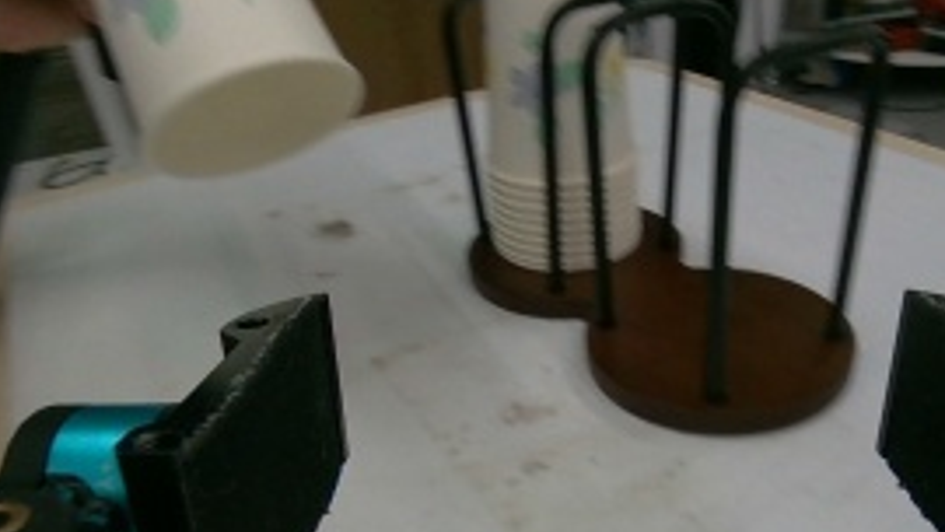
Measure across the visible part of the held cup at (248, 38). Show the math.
Physical span ≈ 5.7 cm
Edges: (123, 83), (318, 14)
Span in pixels = √((318 - 123)² + (83 - 14)²) = 207 px
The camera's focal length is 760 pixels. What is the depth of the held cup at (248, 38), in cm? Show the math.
Distance from the camera = focal length × physical span / span in pixels = 760 × 5.7 / 207 = 20.9 cm
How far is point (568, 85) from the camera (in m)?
0.31
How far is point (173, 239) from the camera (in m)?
0.44
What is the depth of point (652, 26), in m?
1.40
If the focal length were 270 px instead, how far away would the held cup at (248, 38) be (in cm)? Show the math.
Distance from the camera = focal length × physical span / span in pixels = 270 × 5.7 / 207 = 7.4 cm
